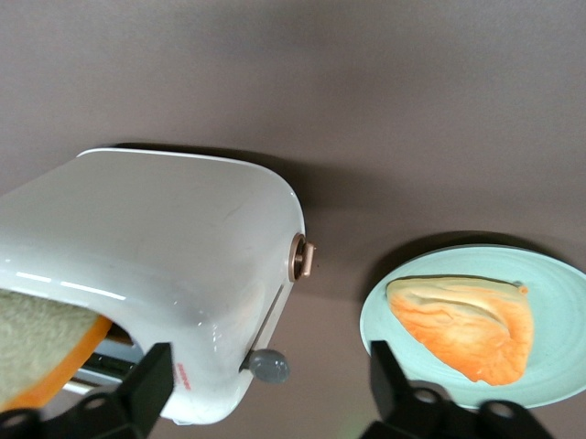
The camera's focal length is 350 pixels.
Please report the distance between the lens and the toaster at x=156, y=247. 19.1 centimetres
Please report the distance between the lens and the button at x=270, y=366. 19.5 centimetres
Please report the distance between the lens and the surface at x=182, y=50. 26.3 centimetres
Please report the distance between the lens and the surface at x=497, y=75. 21.8 centimetres
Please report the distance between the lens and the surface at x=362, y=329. 33.1 centimetres
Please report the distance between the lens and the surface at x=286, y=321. 39.4 centimetres
